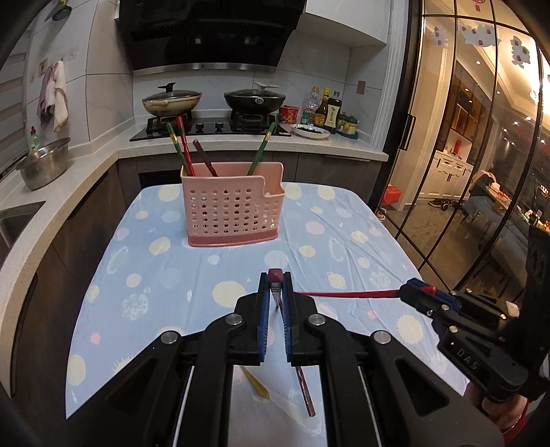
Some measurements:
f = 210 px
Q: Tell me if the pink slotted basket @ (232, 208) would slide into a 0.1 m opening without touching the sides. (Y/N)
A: N
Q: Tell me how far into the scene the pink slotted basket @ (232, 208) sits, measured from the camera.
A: 36.1 cm
